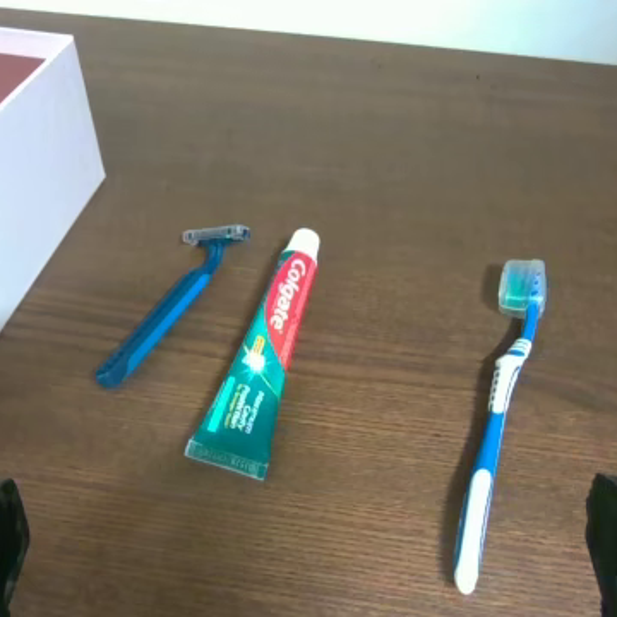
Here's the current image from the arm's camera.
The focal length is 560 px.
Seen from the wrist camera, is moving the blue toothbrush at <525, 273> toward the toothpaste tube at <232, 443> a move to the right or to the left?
Left
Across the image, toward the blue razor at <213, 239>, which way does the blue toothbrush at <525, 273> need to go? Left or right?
Left
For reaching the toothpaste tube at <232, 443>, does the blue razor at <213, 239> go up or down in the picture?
Down
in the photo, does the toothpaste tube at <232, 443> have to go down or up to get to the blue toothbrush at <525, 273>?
Up
